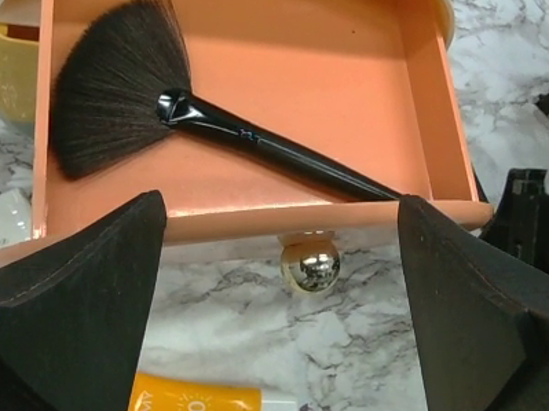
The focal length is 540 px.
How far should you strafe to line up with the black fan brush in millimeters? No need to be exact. 64 to the left
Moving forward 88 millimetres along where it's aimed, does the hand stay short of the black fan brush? No
